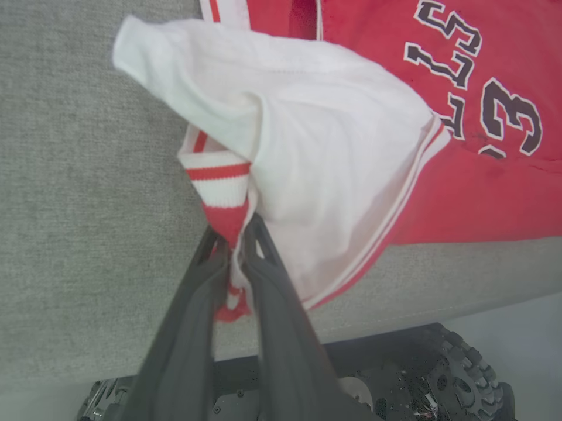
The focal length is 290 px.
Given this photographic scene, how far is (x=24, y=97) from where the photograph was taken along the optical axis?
4.04 inches

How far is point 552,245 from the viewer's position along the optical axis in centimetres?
28.7

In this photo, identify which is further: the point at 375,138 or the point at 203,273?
the point at 375,138

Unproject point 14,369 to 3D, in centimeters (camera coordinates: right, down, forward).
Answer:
(-11.4, 6.9, 10.9)

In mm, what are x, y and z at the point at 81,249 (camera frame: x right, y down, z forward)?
(-88, 17, 117)

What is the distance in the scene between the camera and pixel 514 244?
26.2 cm

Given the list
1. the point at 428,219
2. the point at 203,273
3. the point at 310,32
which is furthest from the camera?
the point at 428,219

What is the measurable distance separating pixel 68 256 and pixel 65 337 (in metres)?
0.04

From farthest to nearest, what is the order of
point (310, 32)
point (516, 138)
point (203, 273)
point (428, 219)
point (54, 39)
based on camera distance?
point (516, 138) → point (428, 219) → point (310, 32) → point (54, 39) → point (203, 273)

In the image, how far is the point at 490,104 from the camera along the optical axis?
223 millimetres

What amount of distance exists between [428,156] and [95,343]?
19.6 cm

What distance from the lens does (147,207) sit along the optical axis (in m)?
0.13

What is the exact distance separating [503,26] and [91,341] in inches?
13.94

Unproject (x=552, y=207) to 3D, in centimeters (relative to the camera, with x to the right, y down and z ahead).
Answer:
(21.2, -0.2, 23.9)

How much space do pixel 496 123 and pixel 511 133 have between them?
0.02 metres

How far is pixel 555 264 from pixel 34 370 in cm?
41.3

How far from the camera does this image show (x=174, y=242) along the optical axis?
0.437 ft

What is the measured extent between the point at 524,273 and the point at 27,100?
14.92 inches

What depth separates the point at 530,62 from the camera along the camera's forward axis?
0.807ft

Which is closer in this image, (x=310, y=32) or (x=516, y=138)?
(x=310, y=32)

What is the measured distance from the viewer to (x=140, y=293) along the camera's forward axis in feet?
0.43

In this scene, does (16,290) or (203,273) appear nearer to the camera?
(203,273)

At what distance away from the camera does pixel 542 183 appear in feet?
0.76
